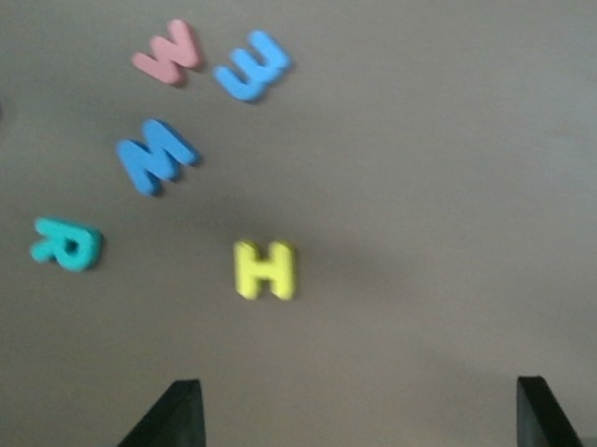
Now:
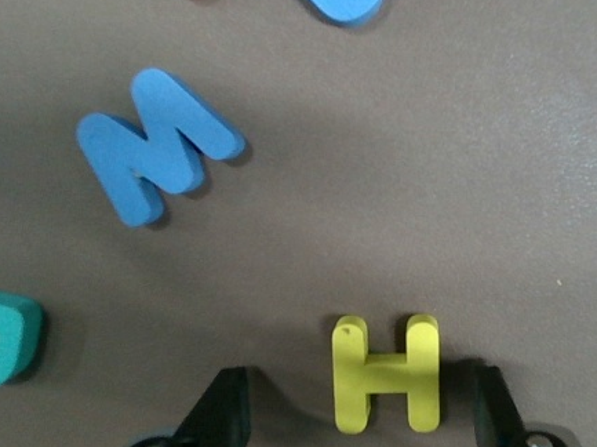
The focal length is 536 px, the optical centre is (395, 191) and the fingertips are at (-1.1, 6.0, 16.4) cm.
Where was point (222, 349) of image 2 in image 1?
[188, 256]
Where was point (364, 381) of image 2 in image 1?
[252, 273]
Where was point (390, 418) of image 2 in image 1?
[269, 292]
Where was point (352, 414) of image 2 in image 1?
[247, 289]
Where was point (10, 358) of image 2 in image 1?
[85, 256]
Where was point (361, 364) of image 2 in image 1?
[250, 263]
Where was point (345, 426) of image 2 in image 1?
[243, 294]
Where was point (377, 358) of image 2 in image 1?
[259, 261]
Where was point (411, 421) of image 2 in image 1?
[278, 293]
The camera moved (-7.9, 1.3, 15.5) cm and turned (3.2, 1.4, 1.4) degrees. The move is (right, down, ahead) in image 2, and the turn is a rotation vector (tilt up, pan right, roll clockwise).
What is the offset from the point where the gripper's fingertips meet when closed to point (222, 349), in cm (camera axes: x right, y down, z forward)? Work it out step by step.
Match in image 1: (188, 256)
Lens distortion: small
With the camera's turn undone = (188, 256) rotated by (-3.2, -1.4, -1.4) degrees = (173, 293)
Disparity in y = 293 − 349 = -56 px
Pixels from centre = 293 − 191 = 102 px
Depth = (focal length × move down − pixels from centre × move ahead) ÷ disparity = (536 × 1.3 − 102 × 15.5) ÷ (-56) = (696.8 − 1581) ÷ (-56) = -884.2 ÷ (-56) = 15.8 cm
Right of the camera = (x − centre x) × depth ÷ focal length = (222 − 395) × 15.8 ÷ 536 = -5.1 cm
Down from the camera = (y − centre y) × depth ÷ focal length = (349 − 191) × 15.8 ÷ 536 = 4.7 cm
From the fingertips = (right, down, depth) − fingertips = (-5.1, 4.7, 15.8) − (-1.1, 6.0, 16.4) = (-4.0, -1.3, -0.6) cm
Between the fingers? maybe
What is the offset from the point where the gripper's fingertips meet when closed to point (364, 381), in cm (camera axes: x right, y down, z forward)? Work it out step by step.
Match in image 1: (252, 273)
Lens distortion: small
With the camera's turn undone = (252, 273) rotated by (-3.2, -1.4, -1.4) degrees = (239, 308)
Disparity in x = 239 − 364 = -125 px
Pixels from centre = 239 − 395 = -156 px
Depth = (focal length × move right − pixels from centre × move ahead) ÷ disparity = (536 × (-7.9) − (-156) × 15.5) ÷ (-125) = (-4234.4 − (-2418)) ÷ (-125) = -1816.4 ÷ (-125) = 14.5 cm
Right of the camera = (x − centre x) × depth ÷ focal length = (364 − 395) × 14.5 ÷ 536 = -0.8 cm
Down from the camera = (y − centre y) × depth ÷ focal length = (381 − 191) × 14.5 ÷ 536 = 5.1 cm
From the fingertips = (right, down, depth) − fingertips = (-0.8, 5.1, 14.5) − (-1.1, 6.0, 16.4) = (0.3, -0.9, -1.9) cm
Between the fingers? maybe
